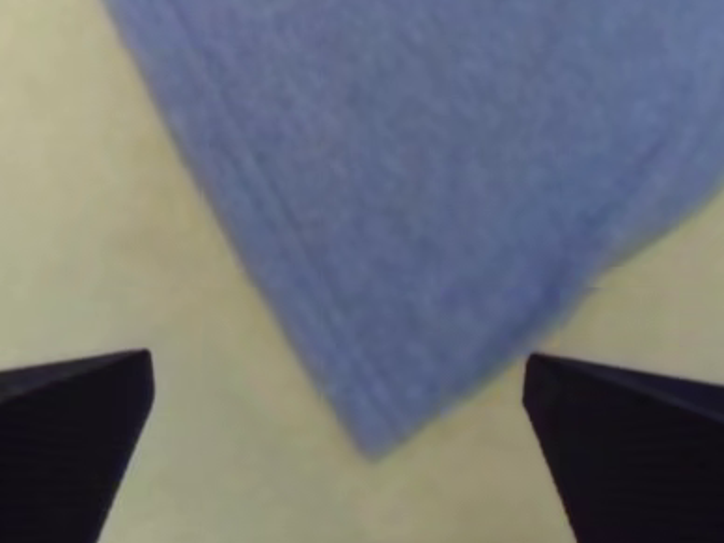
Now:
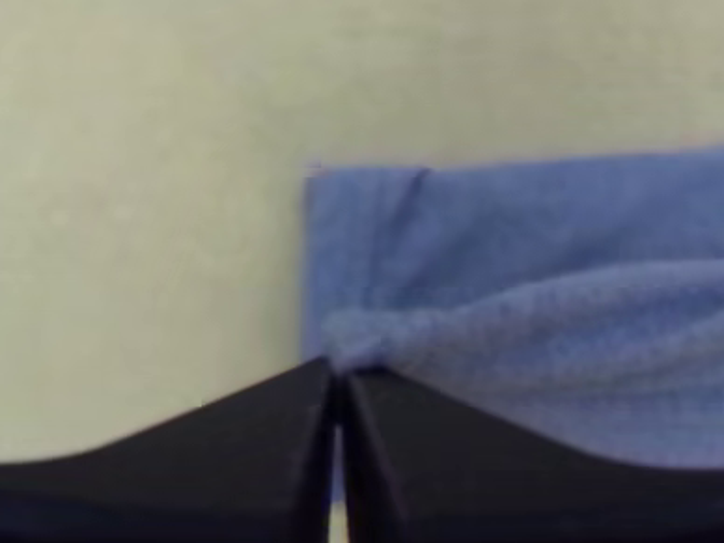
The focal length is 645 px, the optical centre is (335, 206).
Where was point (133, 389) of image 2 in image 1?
out of view
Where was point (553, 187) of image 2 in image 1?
out of view
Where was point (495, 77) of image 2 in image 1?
out of view
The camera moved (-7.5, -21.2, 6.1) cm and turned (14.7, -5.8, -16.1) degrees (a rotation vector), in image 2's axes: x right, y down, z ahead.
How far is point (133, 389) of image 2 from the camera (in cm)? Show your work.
In image 1: out of view, so can't triangulate
Depth by eye ≈ 19.7 cm
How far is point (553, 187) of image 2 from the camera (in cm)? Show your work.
In image 1: out of view, so can't triangulate
Depth by eye ≈ 20.0 cm
